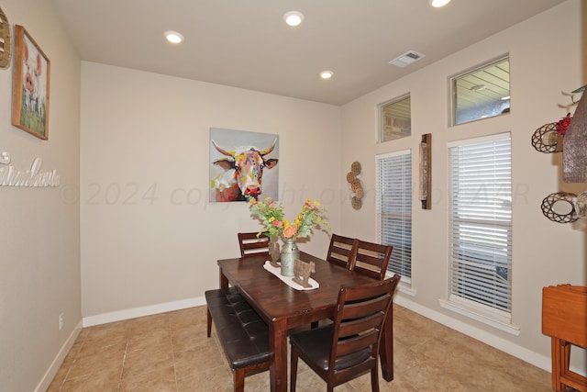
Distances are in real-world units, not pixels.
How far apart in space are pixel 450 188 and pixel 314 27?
222 cm

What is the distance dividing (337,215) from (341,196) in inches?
13.5

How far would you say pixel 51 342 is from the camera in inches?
82.8

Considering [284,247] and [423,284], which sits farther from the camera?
[423,284]

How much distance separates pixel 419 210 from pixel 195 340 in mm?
2901

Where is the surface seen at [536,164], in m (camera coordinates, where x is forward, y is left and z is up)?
(2.25, -2.07, 0.27)

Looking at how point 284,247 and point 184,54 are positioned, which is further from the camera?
point 184,54

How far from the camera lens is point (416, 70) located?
10.7ft

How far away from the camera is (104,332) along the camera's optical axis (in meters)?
2.79

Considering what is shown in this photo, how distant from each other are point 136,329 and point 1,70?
2575 mm

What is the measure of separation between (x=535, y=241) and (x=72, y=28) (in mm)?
4511

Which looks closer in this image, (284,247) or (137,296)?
(284,247)

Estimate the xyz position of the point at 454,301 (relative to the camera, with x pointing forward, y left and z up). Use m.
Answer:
(2.89, -1.76, -1.15)

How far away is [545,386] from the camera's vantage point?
1.99 meters

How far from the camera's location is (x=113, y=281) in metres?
3.07

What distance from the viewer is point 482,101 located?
271cm

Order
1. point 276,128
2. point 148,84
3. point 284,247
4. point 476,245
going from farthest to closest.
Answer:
point 276,128
point 148,84
point 476,245
point 284,247

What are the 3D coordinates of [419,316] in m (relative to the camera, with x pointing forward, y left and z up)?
(3.18, -1.52, -1.45)

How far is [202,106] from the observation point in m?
3.54

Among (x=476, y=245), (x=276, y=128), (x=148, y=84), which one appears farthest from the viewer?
(x=276, y=128)

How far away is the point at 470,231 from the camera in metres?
2.81

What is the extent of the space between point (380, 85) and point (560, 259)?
9.15 feet

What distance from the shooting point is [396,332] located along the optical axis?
281cm
